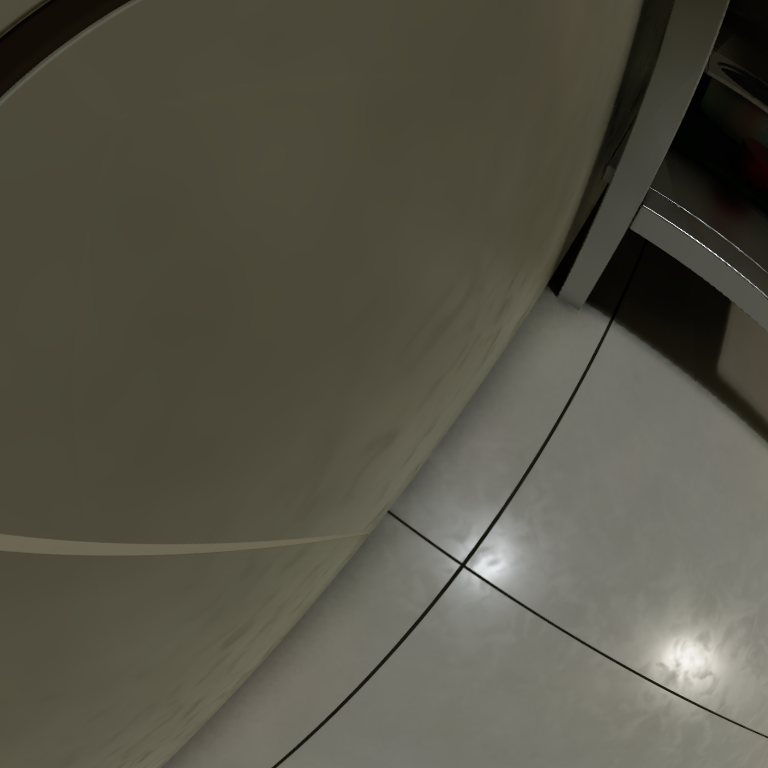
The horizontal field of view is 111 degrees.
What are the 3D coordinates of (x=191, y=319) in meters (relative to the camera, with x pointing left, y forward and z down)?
(0.023, 0.043, -0.008)

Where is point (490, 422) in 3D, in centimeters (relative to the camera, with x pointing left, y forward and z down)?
(-10.2, 36.8, 3.7)

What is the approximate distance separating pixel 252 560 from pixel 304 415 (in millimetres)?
60

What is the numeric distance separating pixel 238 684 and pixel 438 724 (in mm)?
190

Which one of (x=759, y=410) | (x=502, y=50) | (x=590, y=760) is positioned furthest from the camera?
(x=759, y=410)

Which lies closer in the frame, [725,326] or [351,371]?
[351,371]

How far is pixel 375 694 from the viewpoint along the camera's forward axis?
0.29m

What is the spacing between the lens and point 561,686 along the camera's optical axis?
0.27m

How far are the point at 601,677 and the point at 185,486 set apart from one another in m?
0.41

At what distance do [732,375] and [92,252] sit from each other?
553 mm

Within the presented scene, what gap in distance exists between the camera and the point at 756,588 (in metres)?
0.26

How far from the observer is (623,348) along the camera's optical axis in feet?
1.24

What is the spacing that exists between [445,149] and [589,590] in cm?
37.9

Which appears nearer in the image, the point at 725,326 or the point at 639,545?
the point at 639,545

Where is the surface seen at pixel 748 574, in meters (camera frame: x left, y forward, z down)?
(-0.406, 0.270, 0.212)

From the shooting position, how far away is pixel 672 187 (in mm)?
245

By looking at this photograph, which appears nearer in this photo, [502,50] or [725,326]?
[502,50]

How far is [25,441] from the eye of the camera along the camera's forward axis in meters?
0.03

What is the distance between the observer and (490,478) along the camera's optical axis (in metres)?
0.35

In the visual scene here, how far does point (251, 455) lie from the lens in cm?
7.4

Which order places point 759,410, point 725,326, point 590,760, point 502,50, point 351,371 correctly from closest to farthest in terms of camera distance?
point 502,50 → point 351,371 → point 590,760 → point 759,410 → point 725,326

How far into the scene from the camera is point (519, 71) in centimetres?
6.8

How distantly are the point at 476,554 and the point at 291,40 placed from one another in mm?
364
